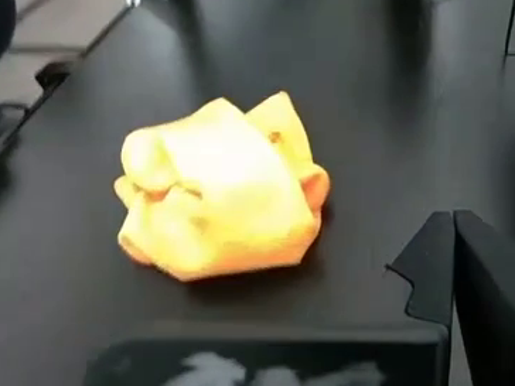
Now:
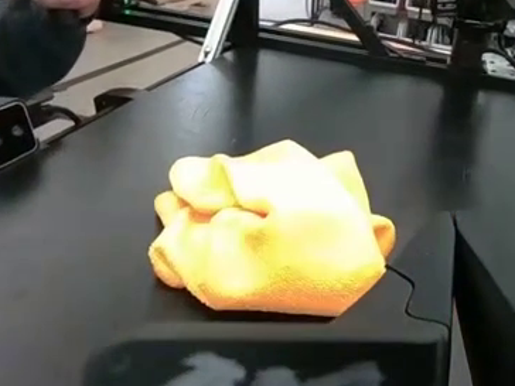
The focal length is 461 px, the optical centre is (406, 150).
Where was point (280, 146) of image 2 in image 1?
[213, 106]
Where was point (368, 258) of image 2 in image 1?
[299, 216]
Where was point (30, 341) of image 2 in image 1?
[45, 332]
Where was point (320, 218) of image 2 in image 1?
[251, 187]
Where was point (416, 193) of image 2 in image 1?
[355, 119]
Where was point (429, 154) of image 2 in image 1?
[368, 71]
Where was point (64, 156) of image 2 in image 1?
[25, 151]
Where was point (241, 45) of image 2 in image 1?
out of view
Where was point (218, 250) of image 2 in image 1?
[172, 232]
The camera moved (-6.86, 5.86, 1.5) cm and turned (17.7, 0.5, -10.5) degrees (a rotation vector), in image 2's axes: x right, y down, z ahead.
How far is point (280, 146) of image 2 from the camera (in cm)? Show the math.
Match in image 1: (213, 106)
Lens distortion: small
With the camera's turn undone = (213, 106) rotated by (-17.7, -0.5, 10.5) degrees = (205, 214)
Shift in x = 205 − 280 = -75 px
Pixels from centre = 205 − 406 = -201 px
Depth = (focal length × move right − pixels from centre × move ahead) / shift = (461 × (-6.86) − (-201) × 1.5) / (-75) = (-3162.46 − (-301.5)) / (-75) = -2860.96 / (-75) = 38.1 cm
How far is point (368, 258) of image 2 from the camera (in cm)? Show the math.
Match in image 1: (299, 216)
Lens distortion: small
With the camera's turn undone = (299, 216) rotated by (-17.7, -0.5, 10.5) degrees = (260, 349)
Shift in x = 260 − 368 = -108 px
Pixels from centre = 260 − 406 = -146 px
Depth = (focal length × move right − pixels from centre × move ahead) / shift = (461 × (-6.86) − (-146) × 1.5) / (-108) = (-3162.46 − (-219)) / (-108) = -2943.46 / (-108) = 27.3 cm
